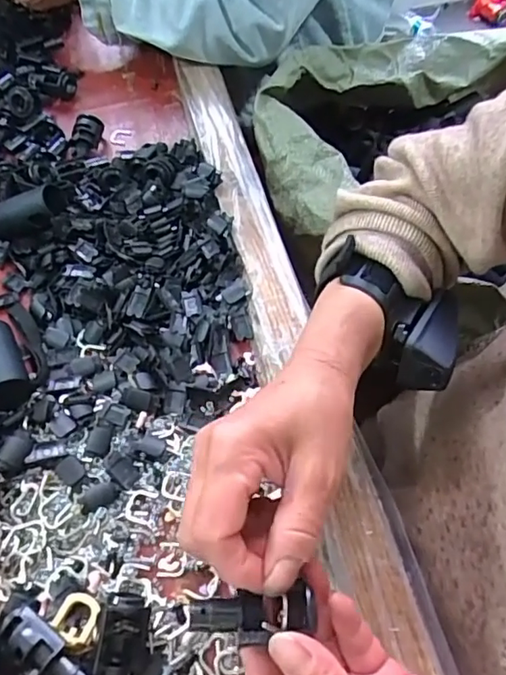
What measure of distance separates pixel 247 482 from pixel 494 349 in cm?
25.2

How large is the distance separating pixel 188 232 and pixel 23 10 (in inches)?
16.51

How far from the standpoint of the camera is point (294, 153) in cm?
49.1

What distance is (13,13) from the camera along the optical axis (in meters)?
0.609

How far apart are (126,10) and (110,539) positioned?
1.679ft

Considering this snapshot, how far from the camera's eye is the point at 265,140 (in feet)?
1.654

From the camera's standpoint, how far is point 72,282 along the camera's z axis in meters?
0.407

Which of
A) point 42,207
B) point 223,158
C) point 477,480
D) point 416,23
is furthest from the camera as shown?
point 416,23

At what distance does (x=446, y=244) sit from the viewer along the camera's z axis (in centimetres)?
32.7

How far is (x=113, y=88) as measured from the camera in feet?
1.900

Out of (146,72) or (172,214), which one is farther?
(146,72)

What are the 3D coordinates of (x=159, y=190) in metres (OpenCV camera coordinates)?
(-0.078, -0.123, 0.440)

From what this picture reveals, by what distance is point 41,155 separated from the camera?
0.495 m

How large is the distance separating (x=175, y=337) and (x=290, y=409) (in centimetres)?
16.7

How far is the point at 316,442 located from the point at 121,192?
1.010ft

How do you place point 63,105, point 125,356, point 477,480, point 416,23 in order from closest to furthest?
point 477,480
point 125,356
point 63,105
point 416,23

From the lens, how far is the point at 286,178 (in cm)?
49.3

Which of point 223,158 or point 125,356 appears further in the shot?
point 223,158

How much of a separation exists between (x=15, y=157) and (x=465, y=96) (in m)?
0.560

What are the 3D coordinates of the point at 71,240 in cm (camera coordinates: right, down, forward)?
(-14.6, -7.8, 42.7)

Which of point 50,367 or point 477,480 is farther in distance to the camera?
point 50,367

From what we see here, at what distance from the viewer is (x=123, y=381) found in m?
0.371

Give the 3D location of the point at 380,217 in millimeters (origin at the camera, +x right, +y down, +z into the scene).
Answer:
(79, -74, 327)
